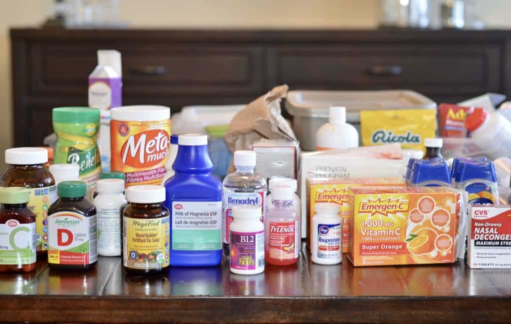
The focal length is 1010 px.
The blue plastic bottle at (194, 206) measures 0.07 m across.
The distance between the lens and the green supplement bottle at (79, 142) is 1.42 m.
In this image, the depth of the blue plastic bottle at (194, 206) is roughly 1.30 m.
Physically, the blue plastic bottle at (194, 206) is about 0.17 m in length.
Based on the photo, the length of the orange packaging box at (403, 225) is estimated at 0.15 m.
